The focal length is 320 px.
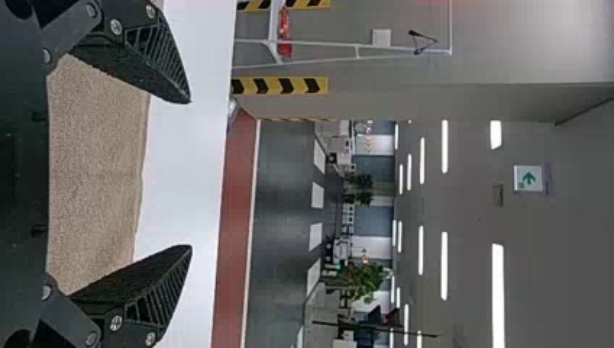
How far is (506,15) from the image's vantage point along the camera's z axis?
2.064m

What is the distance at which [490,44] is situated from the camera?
6.720ft

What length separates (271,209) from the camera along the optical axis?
12.584ft

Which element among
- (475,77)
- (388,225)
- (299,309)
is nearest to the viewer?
(475,77)

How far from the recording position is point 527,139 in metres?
3.099

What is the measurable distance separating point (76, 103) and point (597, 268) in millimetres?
2956

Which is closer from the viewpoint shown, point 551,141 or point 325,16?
point 325,16

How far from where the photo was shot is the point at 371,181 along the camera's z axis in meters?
10.871

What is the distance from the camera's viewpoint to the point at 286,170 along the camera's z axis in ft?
14.648

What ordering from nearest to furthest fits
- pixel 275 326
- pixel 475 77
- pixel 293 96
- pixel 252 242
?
pixel 475 77
pixel 293 96
pixel 252 242
pixel 275 326

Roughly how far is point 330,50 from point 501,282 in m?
3.184

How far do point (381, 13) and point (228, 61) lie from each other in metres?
1.960

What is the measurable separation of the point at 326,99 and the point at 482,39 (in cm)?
112.2

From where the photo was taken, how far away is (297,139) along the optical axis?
16.764 feet

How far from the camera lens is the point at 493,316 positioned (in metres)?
3.693

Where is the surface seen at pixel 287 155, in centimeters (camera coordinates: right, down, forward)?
(-34.6, -24.0, 450.0)

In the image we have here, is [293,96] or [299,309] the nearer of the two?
[293,96]

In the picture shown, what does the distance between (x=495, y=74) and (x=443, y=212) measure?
15.250 ft

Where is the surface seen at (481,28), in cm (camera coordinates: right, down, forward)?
(113.0, -96.1, 207.5)

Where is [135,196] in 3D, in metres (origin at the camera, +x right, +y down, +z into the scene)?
(-0.198, 0.027, 0.352)

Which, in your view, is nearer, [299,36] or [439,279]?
[299,36]

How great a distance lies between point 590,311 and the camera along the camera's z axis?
2.199 meters

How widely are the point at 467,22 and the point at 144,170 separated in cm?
234.9
